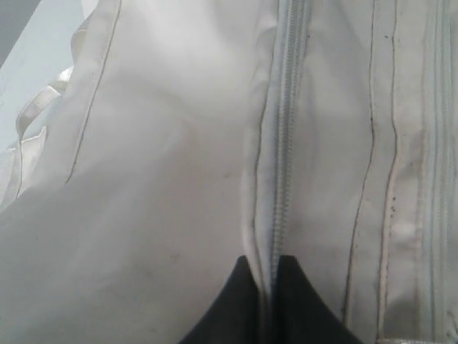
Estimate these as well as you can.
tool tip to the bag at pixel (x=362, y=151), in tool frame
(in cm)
Right 4.5 centimetres, up 1.9 centimetres, forward 7.4 centimetres.
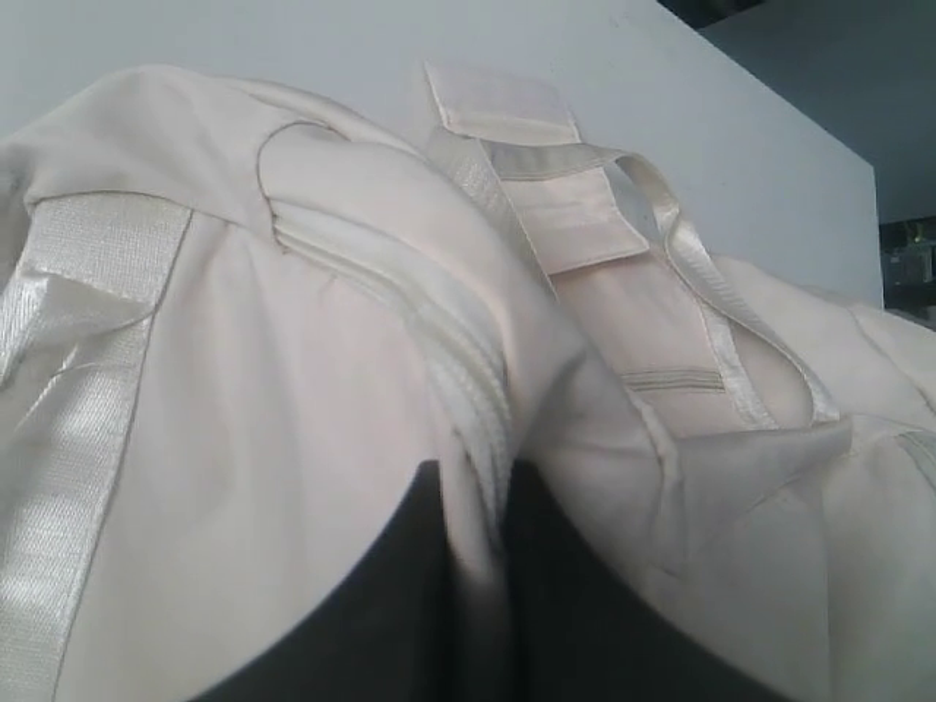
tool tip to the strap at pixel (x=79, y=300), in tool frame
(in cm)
Left 10.8 centimetres, up 0.6 centimetres, forward 8.9 centimetres.
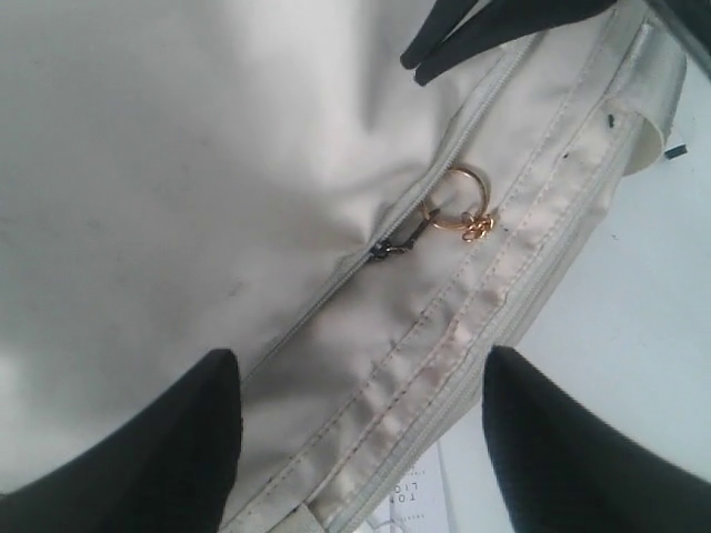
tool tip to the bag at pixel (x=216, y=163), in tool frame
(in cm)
Left 5.2 centimetres, up 2.8 centimetres, forward 9.8 centimetres.
